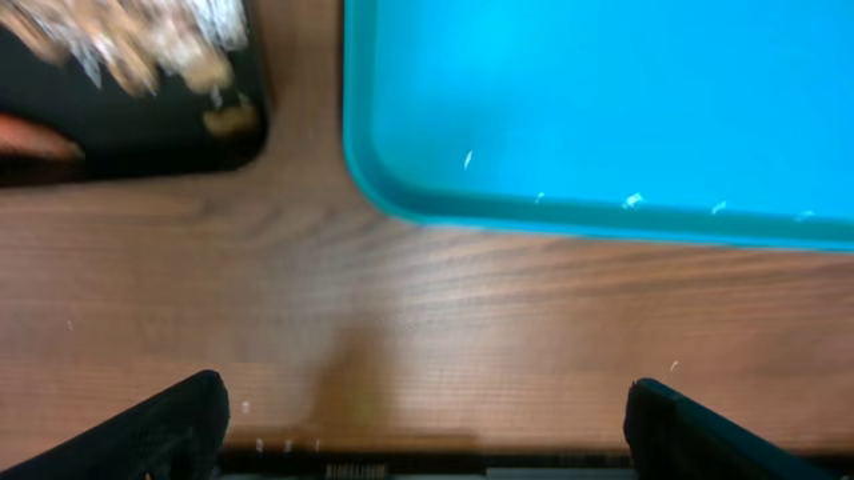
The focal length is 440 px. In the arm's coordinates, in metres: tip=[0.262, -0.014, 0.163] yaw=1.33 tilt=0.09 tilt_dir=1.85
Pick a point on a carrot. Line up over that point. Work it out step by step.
Carrot: pixel (34, 134)
Spot straight below the gripper: (405, 184)
Offset right in the picture ≈ -0.184 m
Offset up in the picture ≈ 0.029 m
Picture right, in the arm's axes = (cos(yaw), sin(yaw)) = (cos(1.33), sin(1.33)) = (0.238, 0.971)
Picture up, in the arm's axes = (-sin(yaw), cos(yaw)) = (-0.971, 0.238)
Move = offset right × picture right + offset up × picture up = -0.184 × (0.238, 0.971) + 0.029 × (-0.971, 0.238) = (-0.072, -0.172) m
Goal = tip + move = (0.262, -0.014) + (-0.072, -0.172) = (0.190, -0.186) m
Length of the move = √((-0.072)² + (-0.172)²) = 0.186 m
Lined up to begin with (within 0.02 m)? 0.186 ≥ 0.02, so no
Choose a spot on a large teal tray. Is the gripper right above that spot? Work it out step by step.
Large teal tray: pixel (601, 107)
Spot straight below the gripper: (405, 184)
Offset right in the picture ≈ 0.107 m
Offset up in the picture ≈ 0.043 m
Picture right, in the arm's axes = (cos(yaw), sin(yaw)) = (cos(1.33), sin(1.33)) = (0.238, 0.971)
Picture up, in the arm's axes = (-sin(yaw), cos(yaw)) = (-0.971, 0.238)
Move = offset right × picture right + offset up × picture up = 0.107 × (0.238, 0.971) + 0.043 × (-0.971, 0.238) = (-0.016, 0.114) m
Goal = tip + move = (0.262, -0.014) + (-0.016, 0.114) = (0.246, 0.100) m
Length of the move = √((-0.016)² + 0.114²) = 0.115 m
Lined up (within 0.02 m)? 0.115 ≥ 0.02, so no
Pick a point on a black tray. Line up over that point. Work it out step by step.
Black tray: pixel (162, 127)
Spot straight below the gripper: (405, 184)
Offset right in the picture ≈ -0.127 m
Offset up in the picture ≈ 0.032 m
Picture right, in the arm's axes = (cos(yaw), sin(yaw)) = (cos(1.33), sin(1.33)) = (0.238, 0.971)
Picture up, in the arm's axes = (-sin(yaw), cos(yaw)) = (-0.971, 0.238)
Move = offset right × picture right + offset up × picture up = -0.127 × (0.238, 0.971) + 0.032 × (-0.971, 0.238) = (-0.061, -0.116) m
Goal = tip + move = (0.262, -0.014) + (-0.061, -0.116) = (0.201, -0.130) m
Length of the move = √((-0.061)² + (-0.116)²) = 0.131 m
Lined up to begin with (within 0.02 m)? 0.131 ≥ 0.02, so no
